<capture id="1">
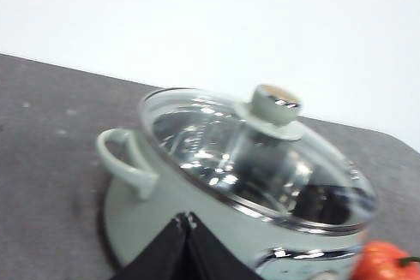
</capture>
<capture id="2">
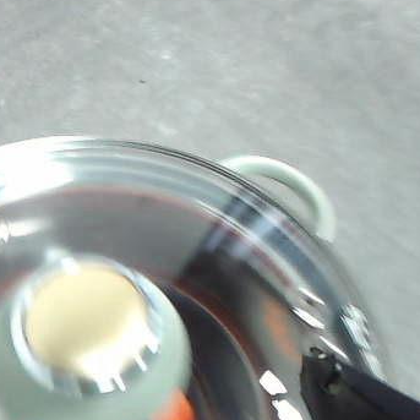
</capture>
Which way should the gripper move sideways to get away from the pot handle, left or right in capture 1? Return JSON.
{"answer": "right"}

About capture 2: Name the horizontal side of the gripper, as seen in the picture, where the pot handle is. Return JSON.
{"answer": "right"}

